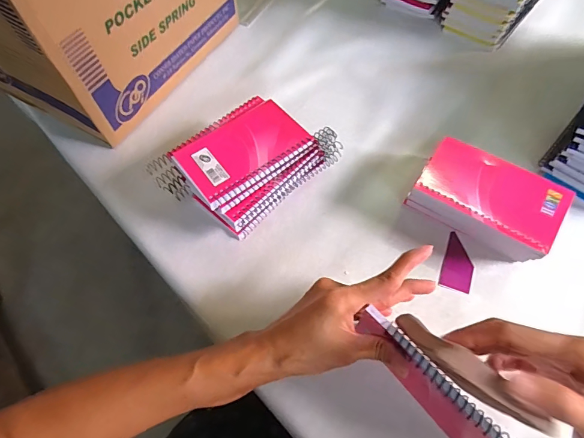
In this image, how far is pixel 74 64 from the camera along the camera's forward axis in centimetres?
38.7

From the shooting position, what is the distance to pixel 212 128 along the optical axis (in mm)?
421

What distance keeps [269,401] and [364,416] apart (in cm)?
8.8

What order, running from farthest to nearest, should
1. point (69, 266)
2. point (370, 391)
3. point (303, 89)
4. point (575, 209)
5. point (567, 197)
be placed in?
point (69, 266), point (303, 89), point (575, 209), point (567, 197), point (370, 391)

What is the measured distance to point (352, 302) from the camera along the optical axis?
28.9 centimetres

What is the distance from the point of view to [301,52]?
0.586m

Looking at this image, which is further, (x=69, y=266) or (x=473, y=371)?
(x=69, y=266)

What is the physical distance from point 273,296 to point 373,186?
18.8 centimetres

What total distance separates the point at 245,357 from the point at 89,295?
4.756 feet

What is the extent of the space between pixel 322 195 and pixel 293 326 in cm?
20.0

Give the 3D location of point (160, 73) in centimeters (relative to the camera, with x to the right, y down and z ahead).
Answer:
(-18.5, -20.4, 50.4)

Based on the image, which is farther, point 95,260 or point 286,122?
point 95,260

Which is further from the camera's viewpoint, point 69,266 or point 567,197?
point 69,266

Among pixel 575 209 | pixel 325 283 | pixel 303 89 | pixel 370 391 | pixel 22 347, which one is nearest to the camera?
pixel 325 283

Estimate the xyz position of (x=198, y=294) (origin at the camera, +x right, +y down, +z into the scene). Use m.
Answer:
(-0.103, 0.083, 0.398)

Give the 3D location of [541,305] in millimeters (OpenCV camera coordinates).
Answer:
(255, 88, 398)

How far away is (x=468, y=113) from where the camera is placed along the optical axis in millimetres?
518

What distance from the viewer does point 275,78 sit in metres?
0.557

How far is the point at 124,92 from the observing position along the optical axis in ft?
1.517

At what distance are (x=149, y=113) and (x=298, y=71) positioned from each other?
0.232m

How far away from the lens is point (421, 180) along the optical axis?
1.312ft

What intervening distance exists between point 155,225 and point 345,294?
0.862 ft

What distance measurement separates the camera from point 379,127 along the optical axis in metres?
0.515
